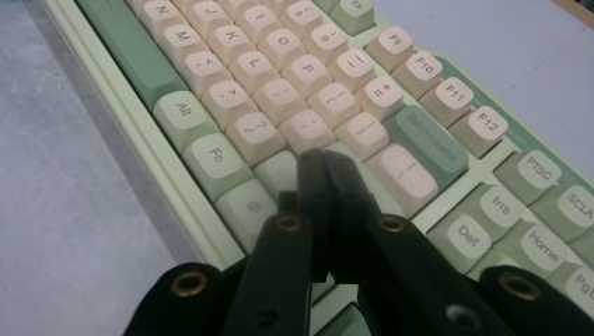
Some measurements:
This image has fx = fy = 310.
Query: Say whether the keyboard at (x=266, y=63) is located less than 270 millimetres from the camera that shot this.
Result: yes
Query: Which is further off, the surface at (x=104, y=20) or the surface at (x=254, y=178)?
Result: the surface at (x=104, y=20)
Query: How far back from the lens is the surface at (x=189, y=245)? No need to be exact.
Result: 119 millimetres
